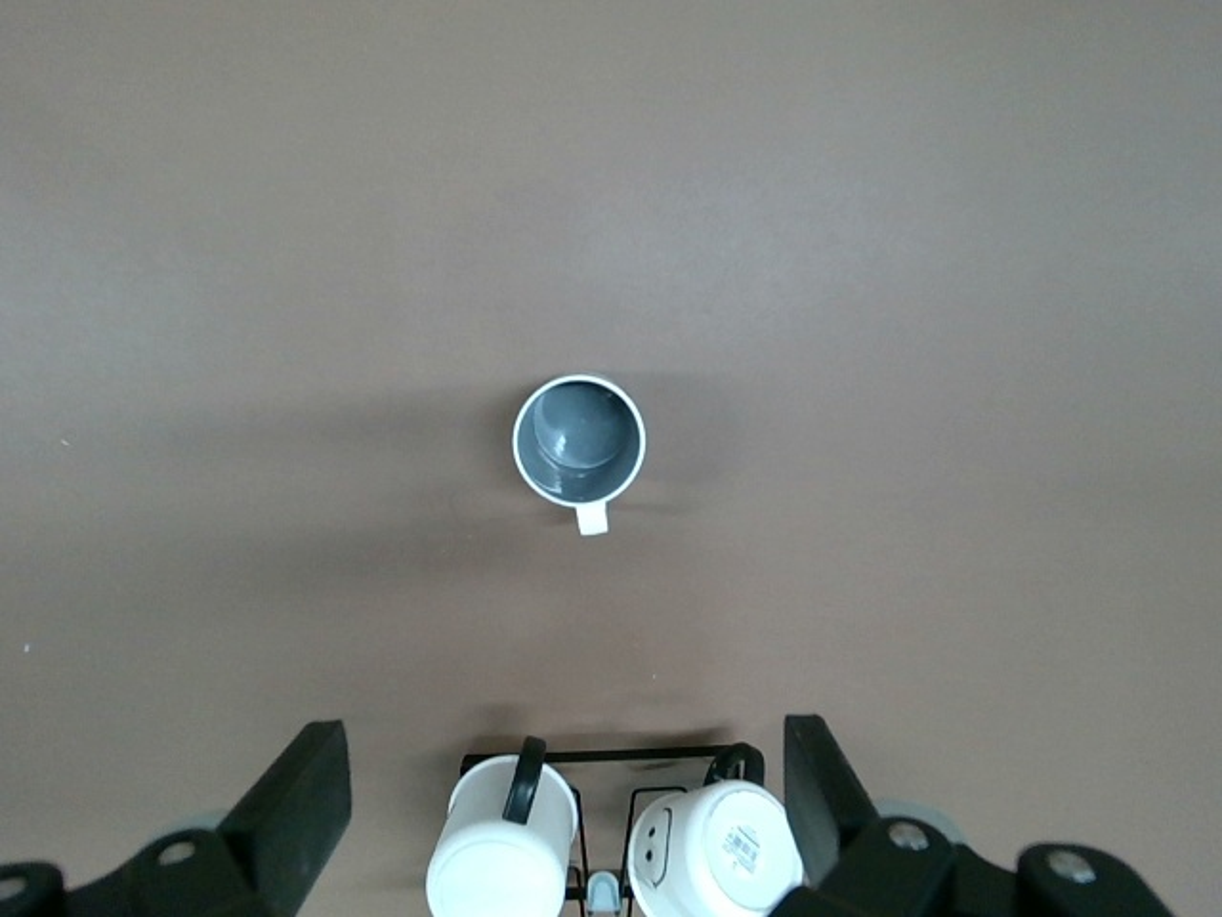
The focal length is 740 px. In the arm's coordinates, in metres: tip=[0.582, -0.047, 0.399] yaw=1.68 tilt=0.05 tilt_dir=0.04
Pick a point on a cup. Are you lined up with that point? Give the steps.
Cup: pixel (579, 430)
Spot straight below the gripper: (598, 455)
Error right in the picture ~ -0.013 m
Error up in the picture ~ 0.020 m
Picture right, in the arm's axes = (cos(yaw), sin(yaw)) = (cos(1.68), sin(1.68)) = (-0.109, 0.994)
Picture up, in the arm's axes = (-sin(yaw), cos(yaw)) = (-0.994, -0.109)
Move = error right * picture right + error up * picture up = -0.013 * (-0.109, 0.994) + 0.020 * (-0.994, -0.109) = (-0.018, -0.015) m
New position = tip + move = (0.582, -0.047) + (-0.018, -0.015) = (0.564, -0.062) m
Length of the move = sqrt((-0.018)**2 + (-0.015)**2) = 0.023 m
Lined up (within 0.02 m)? 0.023 >= 0.02, so no
